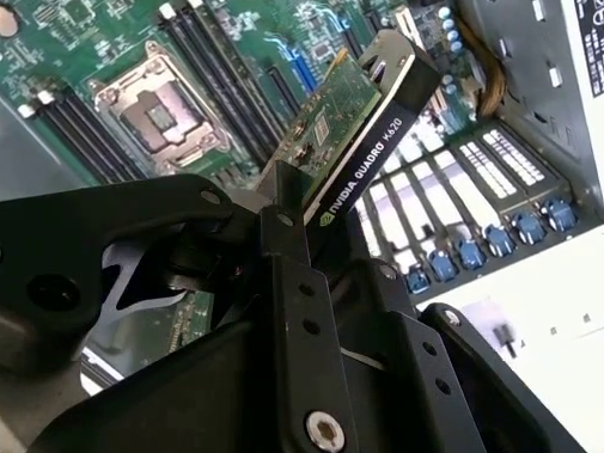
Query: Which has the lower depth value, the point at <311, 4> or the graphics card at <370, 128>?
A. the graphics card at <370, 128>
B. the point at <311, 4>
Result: A
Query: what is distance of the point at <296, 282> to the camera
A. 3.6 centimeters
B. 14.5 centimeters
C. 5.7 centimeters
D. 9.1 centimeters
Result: D
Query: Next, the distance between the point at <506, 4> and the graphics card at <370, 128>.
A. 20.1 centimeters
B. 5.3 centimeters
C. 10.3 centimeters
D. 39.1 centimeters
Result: A
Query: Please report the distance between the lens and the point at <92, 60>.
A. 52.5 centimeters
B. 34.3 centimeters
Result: B
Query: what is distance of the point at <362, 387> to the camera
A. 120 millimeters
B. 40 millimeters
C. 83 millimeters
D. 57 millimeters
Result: C
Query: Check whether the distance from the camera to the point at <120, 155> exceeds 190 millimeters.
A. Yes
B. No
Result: A
